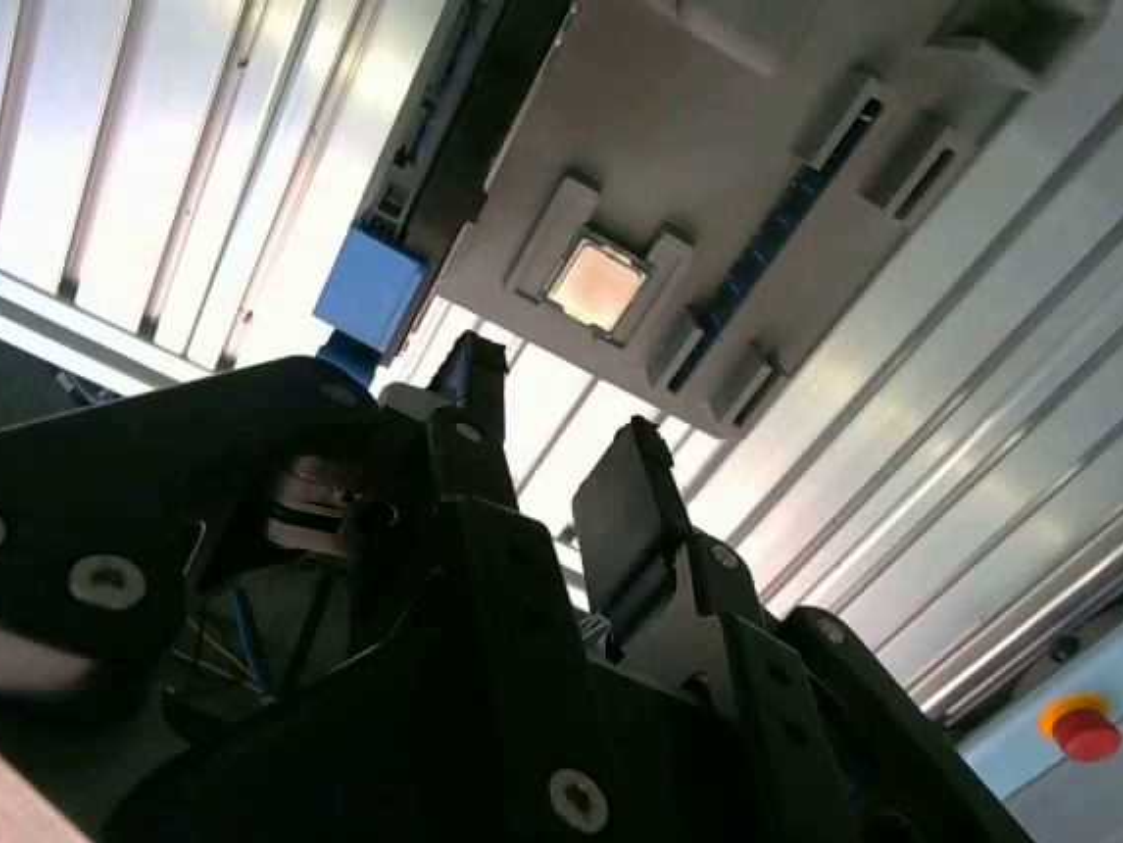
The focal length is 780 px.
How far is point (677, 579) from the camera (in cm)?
12.2
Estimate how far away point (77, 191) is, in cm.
34.4
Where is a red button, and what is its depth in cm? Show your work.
Location: (1084, 734)
Edges: (1067, 755), (1104, 718)
Span in the image = sqrt((1104 - 1067)**2 + (755 - 718)**2) = 52 px
True span ~ 2.8 cm
Depth = focal length * true span / span in the image = 780 * 2.8 / 52 = 42.0 cm
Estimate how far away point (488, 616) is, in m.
0.082
